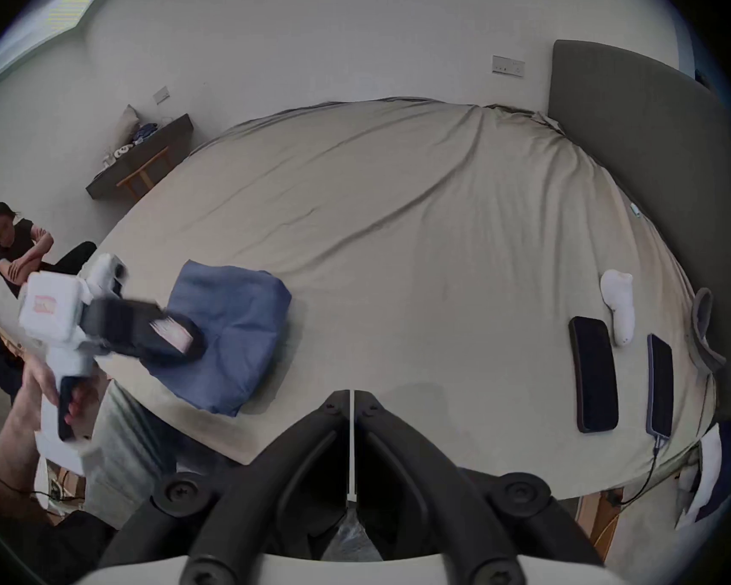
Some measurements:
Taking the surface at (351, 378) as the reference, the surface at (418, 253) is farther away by 0.096 metres.
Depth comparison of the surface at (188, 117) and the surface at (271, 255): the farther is the surface at (188, 117).
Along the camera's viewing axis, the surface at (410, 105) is 0.915 metres out.
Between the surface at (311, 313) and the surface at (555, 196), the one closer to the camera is the surface at (311, 313).
